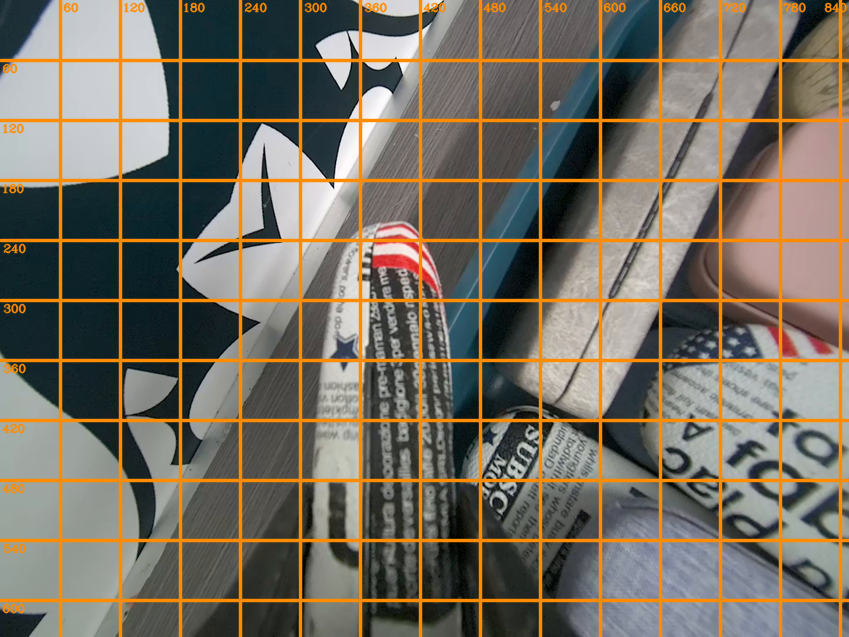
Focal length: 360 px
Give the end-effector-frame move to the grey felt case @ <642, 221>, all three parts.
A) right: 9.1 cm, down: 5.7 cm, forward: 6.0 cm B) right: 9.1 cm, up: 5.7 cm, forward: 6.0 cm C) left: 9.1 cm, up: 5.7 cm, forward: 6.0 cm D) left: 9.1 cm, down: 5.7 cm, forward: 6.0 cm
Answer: B
